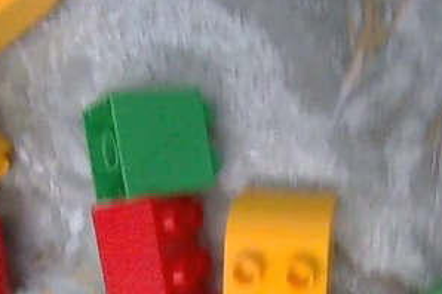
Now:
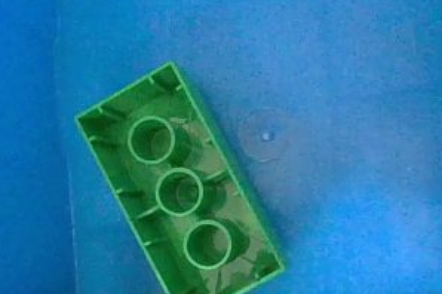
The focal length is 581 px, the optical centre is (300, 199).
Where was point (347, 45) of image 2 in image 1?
out of view
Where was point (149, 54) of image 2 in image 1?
out of view
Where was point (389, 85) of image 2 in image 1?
out of view
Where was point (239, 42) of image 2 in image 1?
out of view
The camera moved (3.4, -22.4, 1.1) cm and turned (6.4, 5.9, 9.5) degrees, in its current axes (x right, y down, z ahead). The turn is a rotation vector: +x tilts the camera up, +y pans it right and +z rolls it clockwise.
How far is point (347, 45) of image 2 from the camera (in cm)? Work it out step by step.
Match in image 1: out of view, so can't triangulate
Depth ≈ 17.4 cm
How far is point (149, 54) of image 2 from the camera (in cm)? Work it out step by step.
Match in image 1: out of view, so can't triangulate
Depth ≈ 17.8 cm
